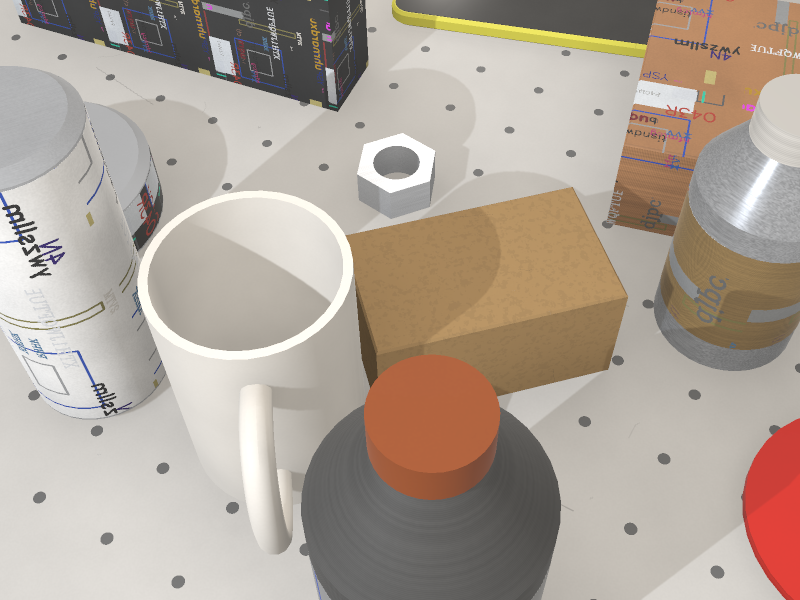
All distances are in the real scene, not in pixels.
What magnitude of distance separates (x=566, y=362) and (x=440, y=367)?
0.163 metres

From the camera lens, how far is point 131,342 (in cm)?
36.0

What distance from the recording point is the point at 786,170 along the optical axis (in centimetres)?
32.4

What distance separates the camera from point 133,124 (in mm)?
436

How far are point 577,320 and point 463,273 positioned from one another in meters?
0.044

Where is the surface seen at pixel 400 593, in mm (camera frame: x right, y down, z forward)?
(0, 68, 235)

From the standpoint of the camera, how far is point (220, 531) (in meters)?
0.358

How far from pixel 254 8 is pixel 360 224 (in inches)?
4.35

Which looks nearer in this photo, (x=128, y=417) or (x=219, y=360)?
(x=219, y=360)

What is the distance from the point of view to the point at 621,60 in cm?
50.5

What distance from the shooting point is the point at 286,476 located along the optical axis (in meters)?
0.341

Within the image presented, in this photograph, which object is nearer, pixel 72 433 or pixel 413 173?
pixel 72 433

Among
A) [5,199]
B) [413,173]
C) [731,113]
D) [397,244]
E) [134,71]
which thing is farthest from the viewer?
[134,71]

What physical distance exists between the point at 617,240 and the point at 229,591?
217mm

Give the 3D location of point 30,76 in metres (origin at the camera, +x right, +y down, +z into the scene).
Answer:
(-0.112, -0.067, 0.303)

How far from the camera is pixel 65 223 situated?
302 millimetres

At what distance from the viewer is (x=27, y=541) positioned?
35.7 cm
